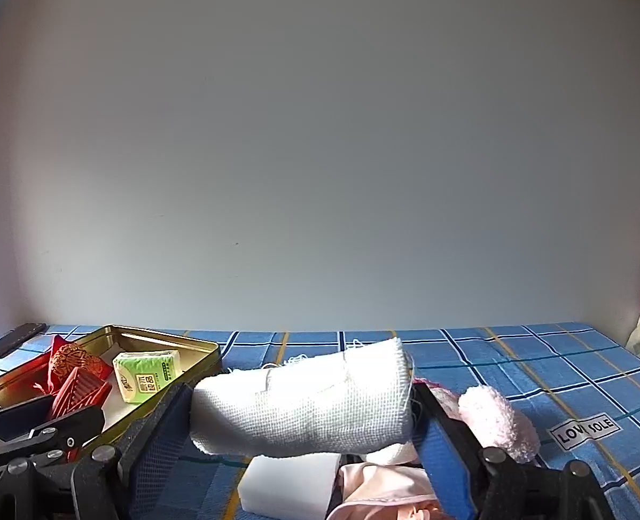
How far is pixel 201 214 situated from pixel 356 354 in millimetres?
416

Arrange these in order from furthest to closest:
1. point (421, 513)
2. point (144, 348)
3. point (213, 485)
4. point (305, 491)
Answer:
point (144, 348) > point (213, 485) > point (305, 491) > point (421, 513)

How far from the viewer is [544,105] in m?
0.414

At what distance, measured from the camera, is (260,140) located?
17.44 inches

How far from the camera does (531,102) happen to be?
415mm

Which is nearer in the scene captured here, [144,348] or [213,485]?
[213,485]

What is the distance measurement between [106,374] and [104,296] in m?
0.232

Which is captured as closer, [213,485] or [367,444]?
[367,444]

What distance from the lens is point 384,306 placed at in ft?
1.561

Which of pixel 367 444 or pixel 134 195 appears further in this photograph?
pixel 134 195

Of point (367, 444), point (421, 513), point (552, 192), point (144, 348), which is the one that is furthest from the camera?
point (552, 192)

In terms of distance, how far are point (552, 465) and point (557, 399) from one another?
114 mm

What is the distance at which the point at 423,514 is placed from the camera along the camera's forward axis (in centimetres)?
12.0

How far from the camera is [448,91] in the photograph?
421mm

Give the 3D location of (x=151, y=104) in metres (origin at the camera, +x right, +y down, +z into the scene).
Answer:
(-0.260, -0.258, 0.433)

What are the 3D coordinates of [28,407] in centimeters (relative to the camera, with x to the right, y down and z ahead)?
(-17.1, 8.1, 12.0)

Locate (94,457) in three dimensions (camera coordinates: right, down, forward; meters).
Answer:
(-0.056, 0.048, 0.056)

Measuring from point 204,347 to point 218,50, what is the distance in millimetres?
436

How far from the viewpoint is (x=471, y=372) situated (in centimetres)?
34.0

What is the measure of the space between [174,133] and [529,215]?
0.566 meters

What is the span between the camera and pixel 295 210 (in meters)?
0.458

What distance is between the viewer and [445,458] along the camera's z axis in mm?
72

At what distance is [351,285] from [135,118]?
43.7 cm
